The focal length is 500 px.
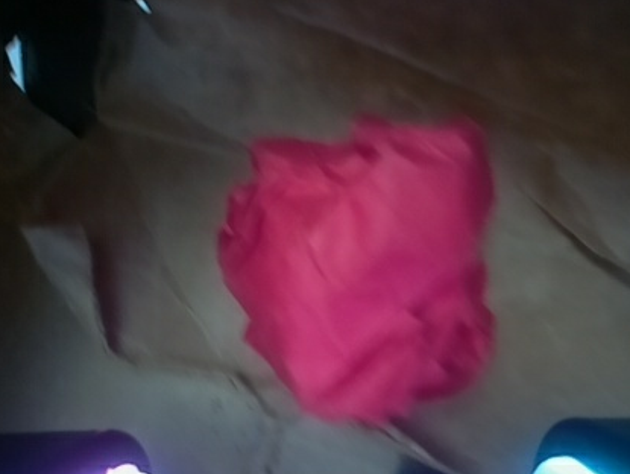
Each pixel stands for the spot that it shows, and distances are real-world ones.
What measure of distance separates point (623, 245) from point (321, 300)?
7.5 cm

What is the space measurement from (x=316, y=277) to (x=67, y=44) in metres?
0.08

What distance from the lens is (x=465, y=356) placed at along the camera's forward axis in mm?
85

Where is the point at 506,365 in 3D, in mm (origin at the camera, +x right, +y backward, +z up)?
(44, -112, -29)

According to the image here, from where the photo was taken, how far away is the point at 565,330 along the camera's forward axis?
0.11m

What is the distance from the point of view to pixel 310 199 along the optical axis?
0.267 ft

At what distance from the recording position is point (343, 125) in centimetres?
11.8

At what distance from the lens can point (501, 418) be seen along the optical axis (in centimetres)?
10.8

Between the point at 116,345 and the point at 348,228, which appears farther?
the point at 116,345

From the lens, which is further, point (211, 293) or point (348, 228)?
point (211, 293)

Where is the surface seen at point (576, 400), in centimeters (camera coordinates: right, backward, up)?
(6.0, -10.8, -3.7)

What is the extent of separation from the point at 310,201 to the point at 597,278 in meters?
0.07

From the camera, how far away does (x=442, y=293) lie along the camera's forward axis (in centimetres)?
8.0

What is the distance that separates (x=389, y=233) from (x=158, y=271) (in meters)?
0.06

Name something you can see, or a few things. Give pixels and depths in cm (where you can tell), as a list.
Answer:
- paper bag (598,101)
- red paper (363,268): 7.8 cm

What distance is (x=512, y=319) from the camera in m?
0.11

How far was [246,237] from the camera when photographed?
0.09 metres
